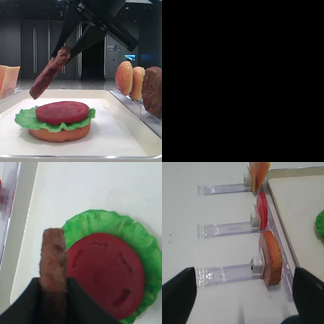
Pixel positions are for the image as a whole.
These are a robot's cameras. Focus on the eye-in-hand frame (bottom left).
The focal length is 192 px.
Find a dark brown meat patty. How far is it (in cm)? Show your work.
Pixel: (53, 256)
Edges: (41, 290), (66, 290)
Size in the image = 66 - 41 = 25 px
Real size ≈ 1.3 cm
Depth = focal length * real size / size in the image = 192 * 1.3 / 25 = 10.0 cm
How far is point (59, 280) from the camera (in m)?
0.101
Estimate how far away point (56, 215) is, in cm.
24.6
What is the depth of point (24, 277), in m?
0.279
